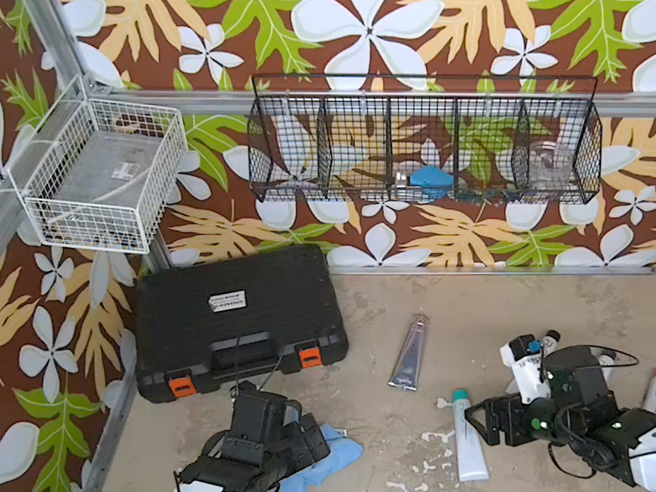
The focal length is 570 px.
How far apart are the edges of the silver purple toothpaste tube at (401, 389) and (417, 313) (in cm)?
15.8
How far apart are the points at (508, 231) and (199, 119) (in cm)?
62.6
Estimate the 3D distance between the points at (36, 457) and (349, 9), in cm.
80.8
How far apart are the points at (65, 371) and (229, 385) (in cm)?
26.0
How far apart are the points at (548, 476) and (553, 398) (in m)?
0.283
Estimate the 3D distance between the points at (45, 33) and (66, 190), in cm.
24.1
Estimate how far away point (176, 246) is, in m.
1.220
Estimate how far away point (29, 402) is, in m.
0.821
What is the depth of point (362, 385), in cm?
105.1
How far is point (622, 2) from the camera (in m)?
0.844
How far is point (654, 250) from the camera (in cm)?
124.9
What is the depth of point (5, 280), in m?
0.776
